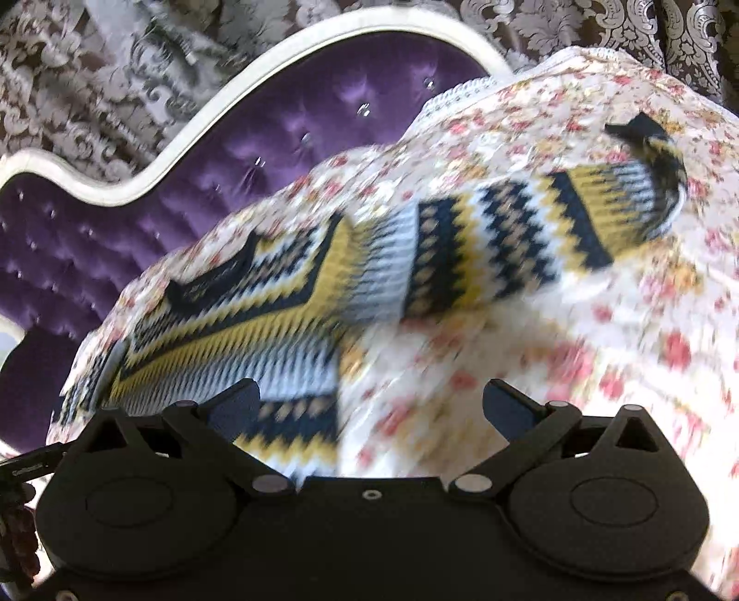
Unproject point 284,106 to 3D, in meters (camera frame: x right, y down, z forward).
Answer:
(-0.129, -0.283, 0.426)

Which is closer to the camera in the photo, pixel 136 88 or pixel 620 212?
pixel 620 212

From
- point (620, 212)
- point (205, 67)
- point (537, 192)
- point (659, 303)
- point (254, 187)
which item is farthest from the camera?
point (254, 187)

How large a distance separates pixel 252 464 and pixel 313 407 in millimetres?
168

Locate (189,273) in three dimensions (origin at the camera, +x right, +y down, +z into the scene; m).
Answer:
(-0.279, -0.046, 0.468)

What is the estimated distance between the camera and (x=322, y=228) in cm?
34.4

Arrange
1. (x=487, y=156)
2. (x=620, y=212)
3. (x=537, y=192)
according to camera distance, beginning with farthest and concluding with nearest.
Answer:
(x=487, y=156), (x=537, y=192), (x=620, y=212)

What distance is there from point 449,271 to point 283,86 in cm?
37.8

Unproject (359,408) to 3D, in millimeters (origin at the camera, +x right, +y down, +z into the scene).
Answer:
(-10, 68, 220)

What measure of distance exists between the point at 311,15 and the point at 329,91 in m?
0.13

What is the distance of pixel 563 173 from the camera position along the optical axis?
25.2 cm

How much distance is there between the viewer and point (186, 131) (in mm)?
470

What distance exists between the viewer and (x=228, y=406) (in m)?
0.10

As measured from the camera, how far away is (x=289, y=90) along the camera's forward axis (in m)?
0.41

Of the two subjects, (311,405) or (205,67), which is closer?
(311,405)

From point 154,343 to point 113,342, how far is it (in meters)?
0.13

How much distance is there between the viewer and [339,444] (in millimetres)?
209

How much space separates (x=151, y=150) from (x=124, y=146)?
0.265 feet

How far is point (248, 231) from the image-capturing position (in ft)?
1.50

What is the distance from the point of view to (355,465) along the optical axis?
0.20 meters

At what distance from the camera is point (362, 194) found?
1.220ft

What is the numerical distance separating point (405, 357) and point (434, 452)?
2.66 inches

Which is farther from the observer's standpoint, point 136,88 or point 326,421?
point 136,88
